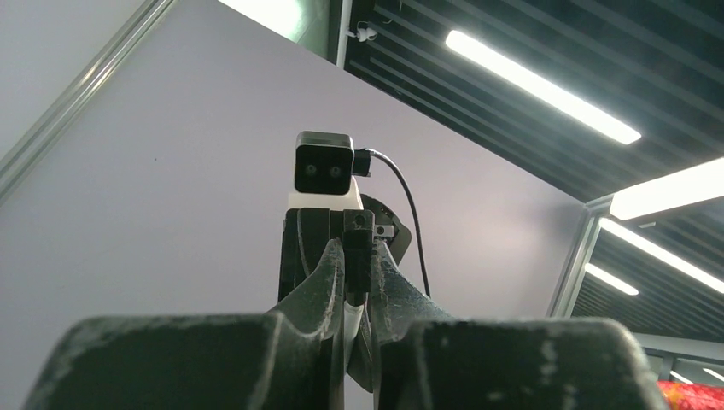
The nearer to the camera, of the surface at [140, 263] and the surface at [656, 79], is the surface at [140, 263].
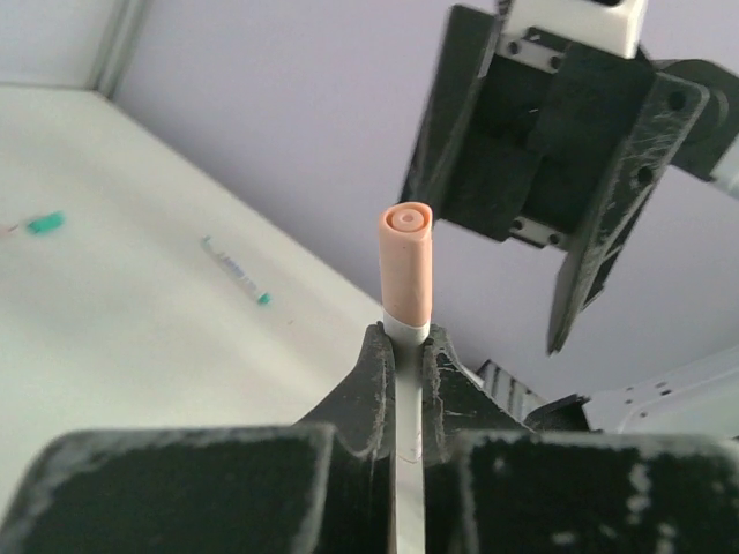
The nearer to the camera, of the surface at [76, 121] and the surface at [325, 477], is the surface at [325, 477].
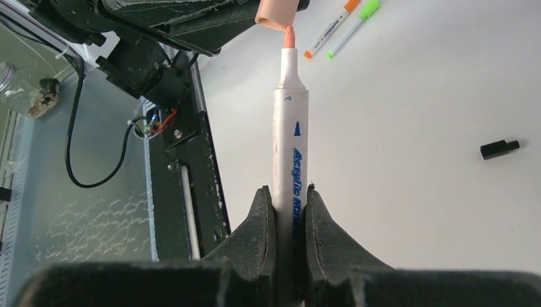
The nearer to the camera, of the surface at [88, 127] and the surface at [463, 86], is the surface at [463, 86].
